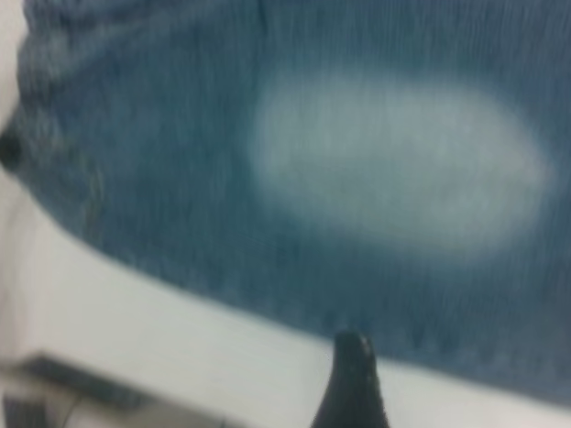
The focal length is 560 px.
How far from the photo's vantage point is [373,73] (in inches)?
12.31

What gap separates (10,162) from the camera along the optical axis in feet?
1.549

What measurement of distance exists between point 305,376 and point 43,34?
336 millimetres

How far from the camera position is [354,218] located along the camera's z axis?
0.321 m

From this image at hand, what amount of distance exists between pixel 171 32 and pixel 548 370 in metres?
0.306

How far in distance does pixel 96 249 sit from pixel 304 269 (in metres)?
0.184

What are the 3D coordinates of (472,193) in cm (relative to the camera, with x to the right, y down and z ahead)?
(9.6, -1.0, 28.9)

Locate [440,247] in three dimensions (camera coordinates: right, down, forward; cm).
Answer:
(8.2, 1.8, 29.6)

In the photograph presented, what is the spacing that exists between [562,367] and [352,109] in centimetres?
17.1

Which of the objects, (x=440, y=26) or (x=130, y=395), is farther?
(x=130, y=395)

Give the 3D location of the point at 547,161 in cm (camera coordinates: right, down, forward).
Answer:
(12.6, -2.5, 27.1)

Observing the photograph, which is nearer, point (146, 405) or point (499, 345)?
point (499, 345)

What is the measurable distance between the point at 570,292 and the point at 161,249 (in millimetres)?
262

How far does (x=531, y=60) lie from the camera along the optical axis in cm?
27.2

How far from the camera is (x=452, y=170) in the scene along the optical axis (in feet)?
0.965

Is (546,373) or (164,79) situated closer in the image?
(546,373)

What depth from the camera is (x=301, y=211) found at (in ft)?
1.113

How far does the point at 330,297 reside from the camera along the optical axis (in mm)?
329

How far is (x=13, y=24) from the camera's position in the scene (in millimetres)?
489

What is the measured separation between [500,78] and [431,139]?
0.044 meters

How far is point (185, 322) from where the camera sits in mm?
391
